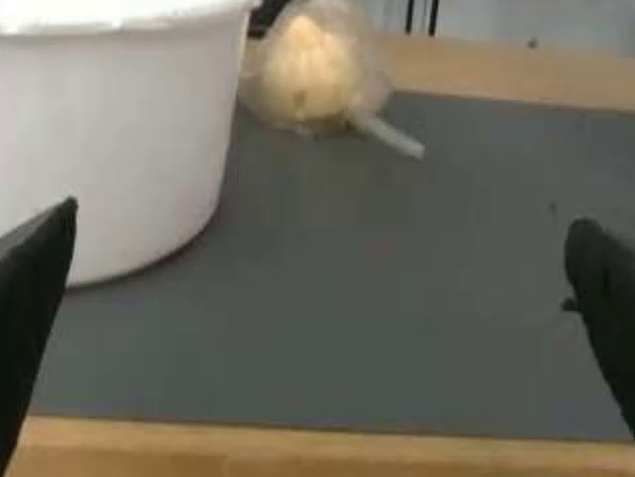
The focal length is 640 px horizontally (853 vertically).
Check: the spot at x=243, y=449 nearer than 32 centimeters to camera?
yes
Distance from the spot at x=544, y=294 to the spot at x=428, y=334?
approximately 7.7 centimeters
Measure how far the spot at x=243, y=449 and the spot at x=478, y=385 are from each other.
approximately 10.3 centimeters
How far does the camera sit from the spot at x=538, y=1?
approximately 312.8 centimeters
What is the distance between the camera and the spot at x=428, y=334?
approximately 29.6 centimeters
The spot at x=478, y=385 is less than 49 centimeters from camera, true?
yes
